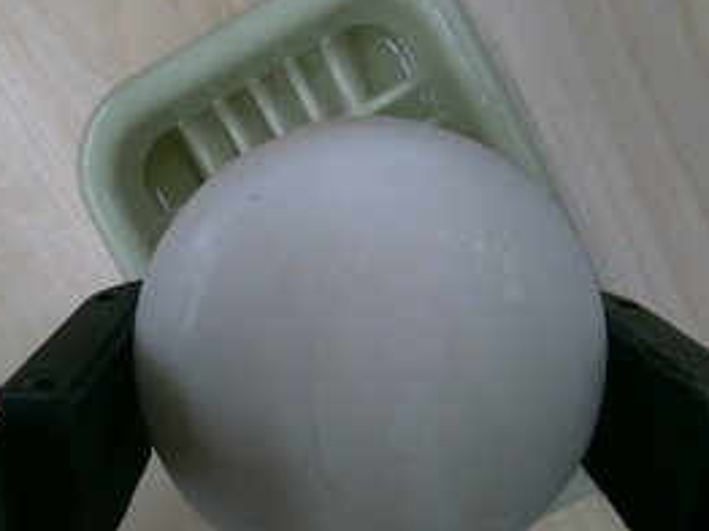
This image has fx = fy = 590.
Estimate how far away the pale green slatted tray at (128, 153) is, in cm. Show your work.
Physical size ~ 8.2 cm
Edge pixels: (83, 145), (493, 70)
Size in the image = sqrt((493 - 83)**2 + (145 - 70)**2) = 417 px
Distance = focal length * physical size / size in the image = 590 * 8.2 / 417 = 11.6 cm
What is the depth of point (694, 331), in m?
0.154
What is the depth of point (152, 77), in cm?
11.5
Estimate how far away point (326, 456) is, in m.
0.072
